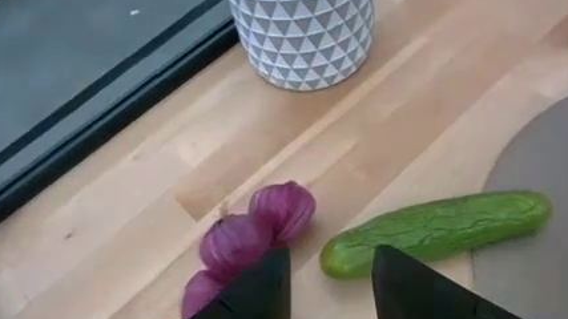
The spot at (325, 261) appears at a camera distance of 12 inches.
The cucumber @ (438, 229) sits 12 inches from the camera.
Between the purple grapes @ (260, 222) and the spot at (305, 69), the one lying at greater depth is the spot at (305, 69).
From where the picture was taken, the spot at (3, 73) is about 80 inches away.
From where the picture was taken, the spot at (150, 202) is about 16 inches away.
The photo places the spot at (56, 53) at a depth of 81 inches.
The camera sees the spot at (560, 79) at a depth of 16 inches.
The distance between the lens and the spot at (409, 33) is 18 inches.
